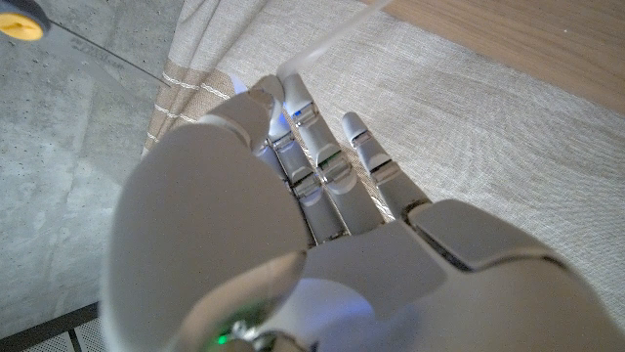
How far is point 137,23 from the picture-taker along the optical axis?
2.090 ft

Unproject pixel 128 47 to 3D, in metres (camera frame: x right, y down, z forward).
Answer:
(-0.540, -0.370, 0.653)

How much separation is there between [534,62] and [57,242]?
1415 mm

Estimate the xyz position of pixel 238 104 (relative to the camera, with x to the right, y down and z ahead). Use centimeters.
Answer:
(-2.9, -2.9, 9.0)

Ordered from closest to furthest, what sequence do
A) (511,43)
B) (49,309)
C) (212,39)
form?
(511,43) → (212,39) → (49,309)

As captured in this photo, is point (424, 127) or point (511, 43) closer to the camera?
point (511, 43)

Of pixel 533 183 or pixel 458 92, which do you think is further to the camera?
pixel 458 92

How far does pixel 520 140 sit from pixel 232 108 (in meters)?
0.42

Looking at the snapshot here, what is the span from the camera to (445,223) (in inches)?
2.79

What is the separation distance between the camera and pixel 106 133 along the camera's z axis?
742 millimetres

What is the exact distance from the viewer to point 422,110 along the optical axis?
38.9 centimetres

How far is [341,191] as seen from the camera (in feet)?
0.36

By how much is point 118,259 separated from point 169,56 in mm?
901

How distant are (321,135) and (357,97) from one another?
0.37 meters

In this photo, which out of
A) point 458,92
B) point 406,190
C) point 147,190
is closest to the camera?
point 147,190

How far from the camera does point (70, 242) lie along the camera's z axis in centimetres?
86.5

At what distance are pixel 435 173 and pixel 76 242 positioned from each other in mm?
1290

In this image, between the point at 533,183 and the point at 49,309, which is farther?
the point at 49,309

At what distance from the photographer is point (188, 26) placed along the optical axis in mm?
672

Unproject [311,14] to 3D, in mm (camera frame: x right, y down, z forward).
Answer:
(7, -347, 492)

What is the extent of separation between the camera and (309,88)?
1.633ft

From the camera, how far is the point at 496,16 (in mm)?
273

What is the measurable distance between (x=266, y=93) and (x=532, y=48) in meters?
0.38
